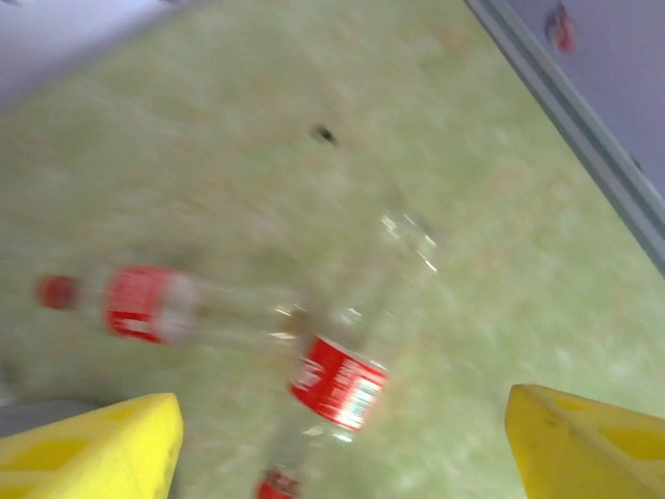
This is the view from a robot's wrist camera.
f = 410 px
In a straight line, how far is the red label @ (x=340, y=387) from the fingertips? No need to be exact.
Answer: Roughly 20 cm.
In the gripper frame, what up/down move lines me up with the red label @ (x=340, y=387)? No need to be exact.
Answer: Down by 13 cm.
